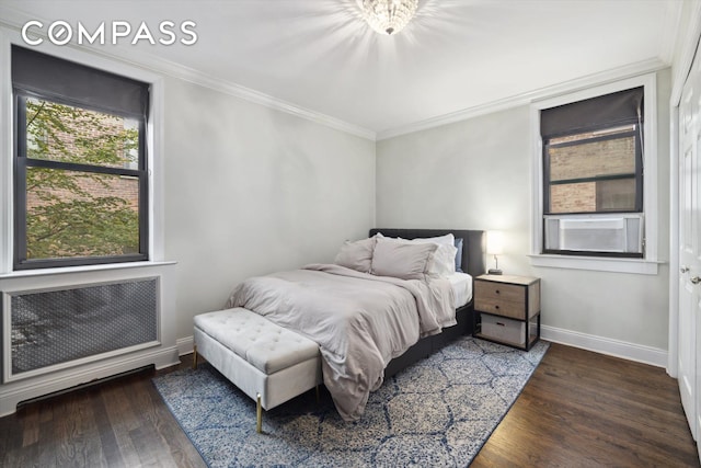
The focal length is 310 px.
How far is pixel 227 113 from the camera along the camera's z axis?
3.19 m

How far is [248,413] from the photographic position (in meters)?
2.00

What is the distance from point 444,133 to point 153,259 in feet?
11.6

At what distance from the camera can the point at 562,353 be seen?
2.93 metres

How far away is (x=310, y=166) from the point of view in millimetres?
3971

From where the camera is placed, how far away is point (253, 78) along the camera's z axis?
3.04 meters

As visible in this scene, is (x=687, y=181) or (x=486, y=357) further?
(x=486, y=357)

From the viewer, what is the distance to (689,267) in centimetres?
180

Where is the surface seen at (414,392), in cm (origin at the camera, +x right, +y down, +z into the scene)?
(46, 114, 225)

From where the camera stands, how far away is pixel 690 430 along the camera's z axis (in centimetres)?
181

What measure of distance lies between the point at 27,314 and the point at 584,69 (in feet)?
15.6

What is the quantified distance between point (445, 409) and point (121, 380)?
2.43 metres

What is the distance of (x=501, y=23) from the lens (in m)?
2.18

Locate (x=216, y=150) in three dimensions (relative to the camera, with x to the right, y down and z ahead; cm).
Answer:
(-133, -82, 311)

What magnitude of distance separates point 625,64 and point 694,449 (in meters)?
2.87

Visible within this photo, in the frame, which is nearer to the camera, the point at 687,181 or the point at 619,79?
the point at 687,181

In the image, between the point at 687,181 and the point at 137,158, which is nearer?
the point at 687,181

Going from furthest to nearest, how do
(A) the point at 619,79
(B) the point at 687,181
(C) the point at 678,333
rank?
(A) the point at 619,79 → (C) the point at 678,333 → (B) the point at 687,181

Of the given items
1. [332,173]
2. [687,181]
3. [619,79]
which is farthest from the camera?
[332,173]

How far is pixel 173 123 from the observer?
2.83 metres

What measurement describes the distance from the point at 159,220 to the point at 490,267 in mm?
3474

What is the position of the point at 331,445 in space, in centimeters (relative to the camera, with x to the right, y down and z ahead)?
(-10, 115, 171)

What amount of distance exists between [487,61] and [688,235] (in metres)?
1.89
